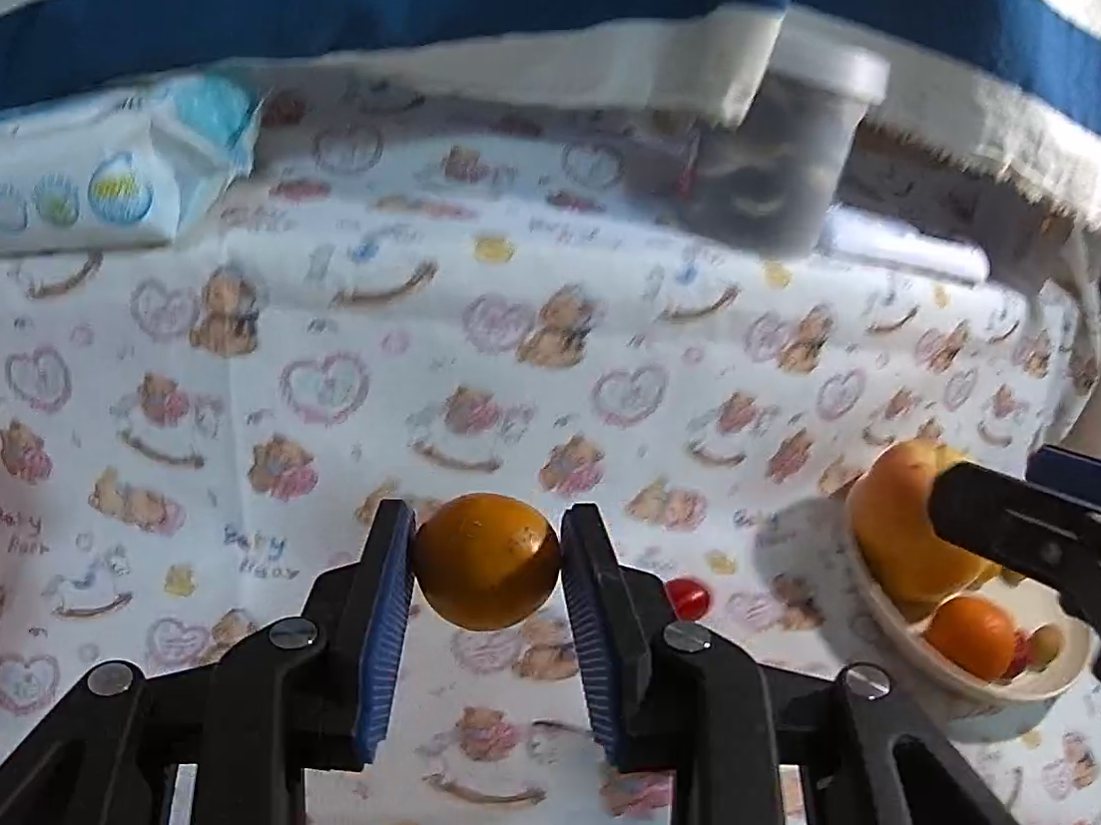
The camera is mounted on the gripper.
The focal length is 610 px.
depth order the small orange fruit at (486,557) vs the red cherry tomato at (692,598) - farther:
red cherry tomato
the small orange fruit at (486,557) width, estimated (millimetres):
27
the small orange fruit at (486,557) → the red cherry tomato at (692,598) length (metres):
0.183
